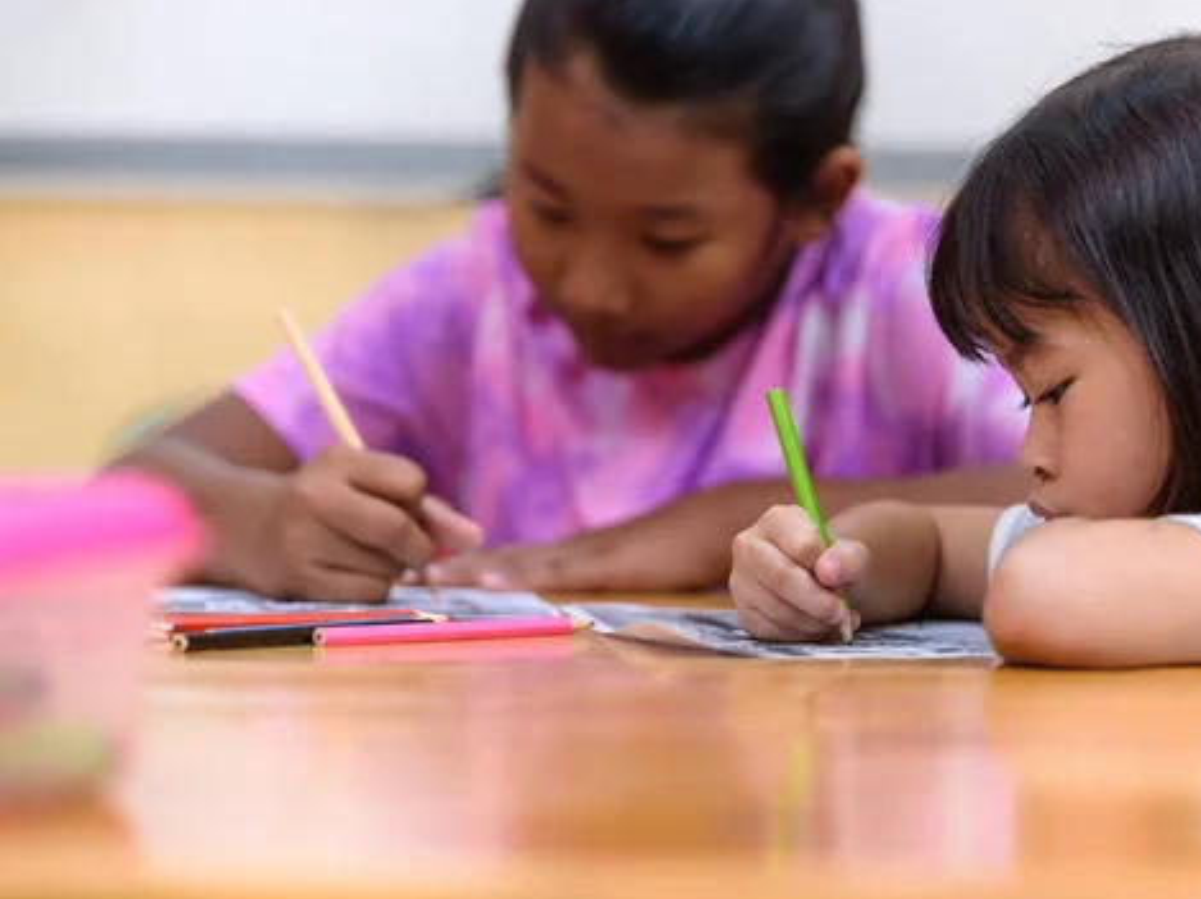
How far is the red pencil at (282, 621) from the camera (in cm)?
132.5
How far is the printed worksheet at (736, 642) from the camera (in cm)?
130.5
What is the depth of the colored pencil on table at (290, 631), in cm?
125.7
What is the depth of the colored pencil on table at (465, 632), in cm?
126.8
